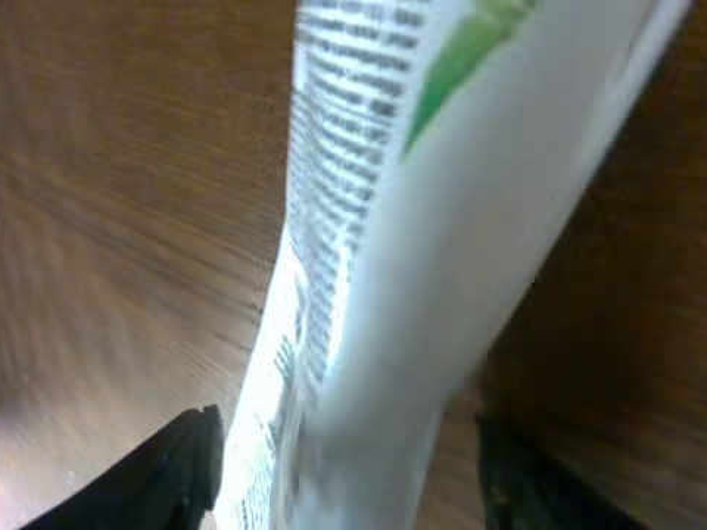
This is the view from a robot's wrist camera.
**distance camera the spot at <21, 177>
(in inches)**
8.3

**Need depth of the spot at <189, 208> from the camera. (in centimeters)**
14.4

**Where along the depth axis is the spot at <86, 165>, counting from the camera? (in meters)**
0.175

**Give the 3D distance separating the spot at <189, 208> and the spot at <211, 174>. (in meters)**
0.015

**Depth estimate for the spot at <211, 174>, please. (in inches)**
5.3

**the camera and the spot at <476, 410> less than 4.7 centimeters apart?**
no

